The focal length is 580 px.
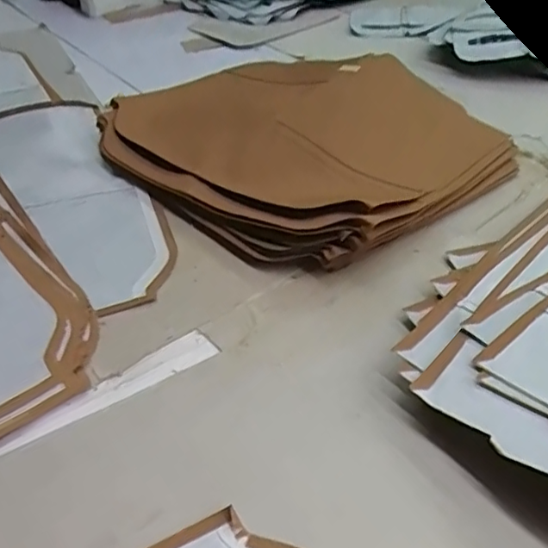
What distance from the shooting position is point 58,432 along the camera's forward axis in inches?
15.55

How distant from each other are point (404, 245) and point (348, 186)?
0.468 feet

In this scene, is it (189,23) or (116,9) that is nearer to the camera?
(189,23)

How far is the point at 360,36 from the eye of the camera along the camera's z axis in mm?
1021

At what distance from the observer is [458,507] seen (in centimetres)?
35.5

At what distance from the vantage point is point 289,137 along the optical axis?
2.169 ft

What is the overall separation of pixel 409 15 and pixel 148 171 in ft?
2.236

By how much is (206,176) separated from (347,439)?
0.328 metres

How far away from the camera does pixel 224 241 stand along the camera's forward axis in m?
0.562

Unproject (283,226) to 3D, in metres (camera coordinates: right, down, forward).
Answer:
(0.008, -0.044, 0.533)

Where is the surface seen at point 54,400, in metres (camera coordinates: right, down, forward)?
(-0.156, 0.090, 0.409)

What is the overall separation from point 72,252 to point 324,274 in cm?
24.9

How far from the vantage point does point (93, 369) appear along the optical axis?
1.439ft

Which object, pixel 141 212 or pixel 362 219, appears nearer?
pixel 362 219

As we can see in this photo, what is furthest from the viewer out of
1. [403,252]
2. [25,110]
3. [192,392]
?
[25,110]

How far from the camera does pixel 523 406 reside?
0.357 meters

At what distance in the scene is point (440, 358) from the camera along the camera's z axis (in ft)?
1.331

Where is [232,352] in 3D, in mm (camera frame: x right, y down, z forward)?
(-33, 62, 452)

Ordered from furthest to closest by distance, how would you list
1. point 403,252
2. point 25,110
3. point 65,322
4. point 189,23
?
point 189,23 → point 25,110 → point 403,252 → point 65,322

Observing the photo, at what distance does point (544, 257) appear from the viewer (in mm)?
483

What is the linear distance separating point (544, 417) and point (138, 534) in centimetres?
25.6

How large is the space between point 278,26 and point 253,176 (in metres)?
0.595

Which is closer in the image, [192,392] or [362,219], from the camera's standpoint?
[192,392]
